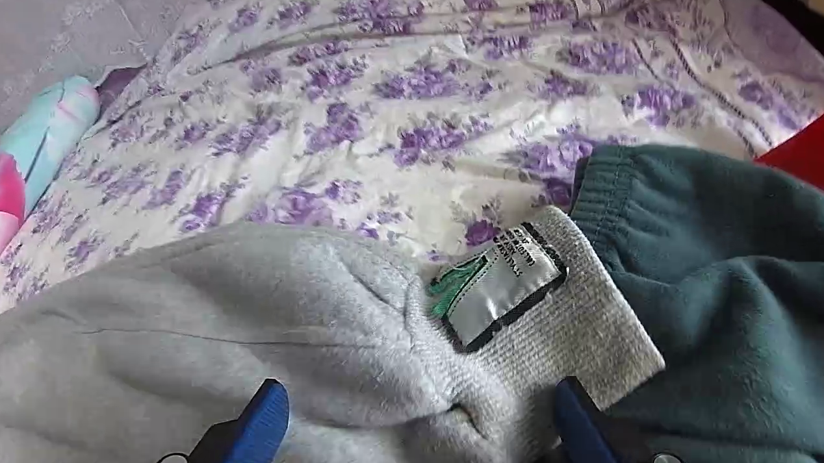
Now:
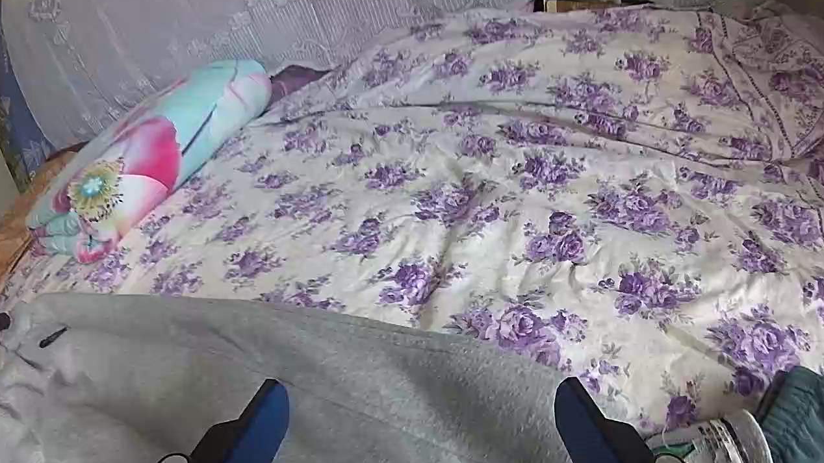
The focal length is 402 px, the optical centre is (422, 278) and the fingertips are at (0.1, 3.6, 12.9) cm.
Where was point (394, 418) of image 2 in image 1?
[180, 324]
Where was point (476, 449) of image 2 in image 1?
[254, 330]
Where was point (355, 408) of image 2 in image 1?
[150, 327]
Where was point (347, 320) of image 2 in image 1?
[141, 255]
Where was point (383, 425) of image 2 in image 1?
[173, 334]
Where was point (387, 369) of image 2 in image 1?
[169, 281]
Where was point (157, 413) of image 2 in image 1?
[26, 410]
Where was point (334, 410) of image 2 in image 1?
[136, 336]
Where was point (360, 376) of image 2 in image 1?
[149, 297]
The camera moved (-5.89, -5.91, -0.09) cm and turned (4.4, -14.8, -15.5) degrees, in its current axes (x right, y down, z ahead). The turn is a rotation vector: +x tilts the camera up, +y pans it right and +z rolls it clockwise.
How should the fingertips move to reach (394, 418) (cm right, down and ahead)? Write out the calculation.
In image 1: (180, 324)
Lens distortion: too large to triangulate
Depth by eye ≈ 18.1 cm
Right of the camera ≈ -1.3 cm
Down from the camera ≈ 6.6 cm
Offset = (right, down, depth) - fingertips = (-1.3, 6.6, 18.1) - (0.1, 3.6, 12.9) = (-1.4, 3.0, 5.2) cm
Between the fingers? no
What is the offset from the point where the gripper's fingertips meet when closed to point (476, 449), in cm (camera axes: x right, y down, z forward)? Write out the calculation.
In image 1: (254, 330)
Lens distortion: too large to triangulate
Depth by eye ≈ 16.7 cm
Right of the camera ≈ 2.4 cm
Down from the camera ≈ 7.7 cm
Offset = (right, down, depth) - fingertips = (2.4, 7.7, 16.7) - (0.1, 3.6, 12.9) = (2.3, 4.1, 3.8) cm
Between the fingers? no
